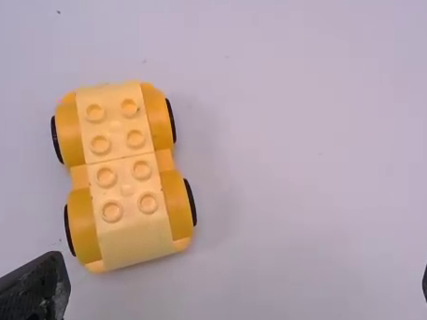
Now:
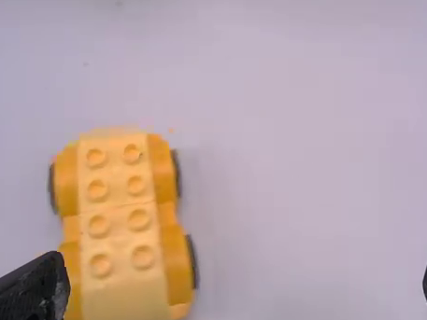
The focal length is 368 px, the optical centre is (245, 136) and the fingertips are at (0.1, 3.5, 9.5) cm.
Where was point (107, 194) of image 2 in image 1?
[110, 147]
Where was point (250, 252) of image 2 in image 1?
[241, 189]
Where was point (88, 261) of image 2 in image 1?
[99, 208]
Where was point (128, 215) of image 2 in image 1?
[131, 167]
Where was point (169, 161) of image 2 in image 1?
[164, 112]
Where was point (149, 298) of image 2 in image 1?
[155, 236]
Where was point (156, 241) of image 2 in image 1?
[158, 188]
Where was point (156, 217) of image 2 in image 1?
[156, 165]
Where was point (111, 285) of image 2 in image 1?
[122, 227]
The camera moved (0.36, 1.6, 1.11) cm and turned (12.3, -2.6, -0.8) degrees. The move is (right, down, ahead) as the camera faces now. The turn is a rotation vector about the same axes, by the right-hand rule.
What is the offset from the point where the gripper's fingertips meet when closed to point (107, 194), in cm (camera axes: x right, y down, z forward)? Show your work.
Match in image 1: (110, 147)
Lens distortion: small
Corrected for the turn = (110, 147) rotated by (-12.3, 2.6, 0.8) degrees = (124, 225)
Parallax in y = 225 − 194 = 31 px
Pixels from centre = 225 − 136 = 89 px
Depth = (focal length × move down − pixels from centre × move ahead) / parallax = (368 × 1.6 − 89 × 1.11) / 31 = (588.8 − 98.79) / 31 = 490.01 / 31 = 15.8 cm
Right of the camera = (x − centre x) × depth / focal length = (107 − 245) × 15.8 / 368 = -5.9 cm
Down from the camera = (y − centre y) × depth / focal length = (194 − 136) × 15.8 / 368 = 2.5 cm
From the fingertips = (right, down, depth) − fingertips = (-5.9, 2.5, 15.8) − (0.1, 3.5, 9.5) = (-6.0, -1.0, 6.3) cm
Between the fingers? no
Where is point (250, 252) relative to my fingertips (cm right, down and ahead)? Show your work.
Match in image 1: (241, 189)
Lens distortion: small
Corrected for the turn = (241, 189) rotated by (-12.3, 2.6, 0.8) degrees = (257, 274)
Parallax in y = 274 − 252 = 22 px
Pixels from centre = 274 − 136 = 138 px
Depth = (focal length × move down − pixels from centre × move ahead) / parallax = (368 × 1.6 − 138 × 1.11) / 22 = (588.8 − 153.18) / 22 = 435.62 / 22 = 19.8 cm
Right of the camera = (x − centre x) × depth / focal length = (250 − 245) × 19.8 / 368 = 0.3 cm
Down from the camera = (y − centre y) × depth / focal length = (252 − 136) × 19.8 / 368 = 6.2 cm
From the fingertips = (right, down, depth) − fingertips = (0.3, 6.2, 19.8) − (0.1, 3.5, 9.5) = (0.2, 2.7, 10.3) cm
Between the fingers? no
